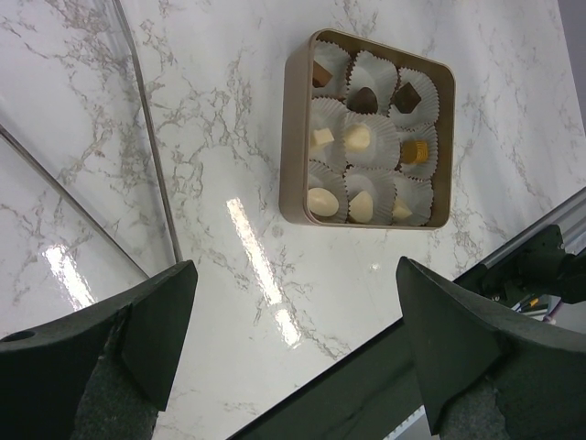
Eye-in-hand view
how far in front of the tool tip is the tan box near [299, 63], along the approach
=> Around 0.25 metres forward.
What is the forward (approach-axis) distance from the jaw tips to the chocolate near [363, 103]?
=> I'd say 0.26 metres.
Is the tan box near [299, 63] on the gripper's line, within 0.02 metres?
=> No.
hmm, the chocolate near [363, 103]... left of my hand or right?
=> Looks like right.
